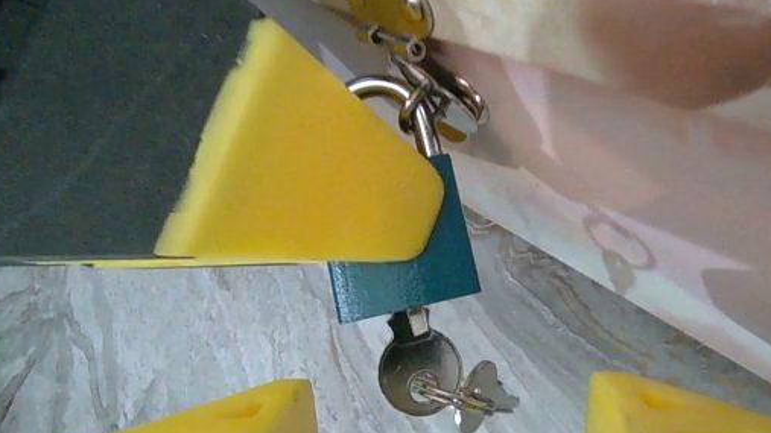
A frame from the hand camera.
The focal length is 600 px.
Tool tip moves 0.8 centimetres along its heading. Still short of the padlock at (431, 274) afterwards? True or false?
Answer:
True
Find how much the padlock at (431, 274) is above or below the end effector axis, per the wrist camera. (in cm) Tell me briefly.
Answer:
Offset is 1.1 centimetres up.
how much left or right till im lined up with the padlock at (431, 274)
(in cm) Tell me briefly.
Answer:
That's 0.3 centimetres to the left.
